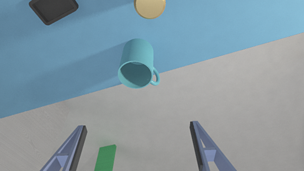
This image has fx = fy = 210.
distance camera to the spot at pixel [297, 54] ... 1.5 metres
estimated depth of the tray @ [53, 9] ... 0.5 metres
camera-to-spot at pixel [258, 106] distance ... 1.9 metres
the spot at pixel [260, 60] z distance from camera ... 1.6 metres
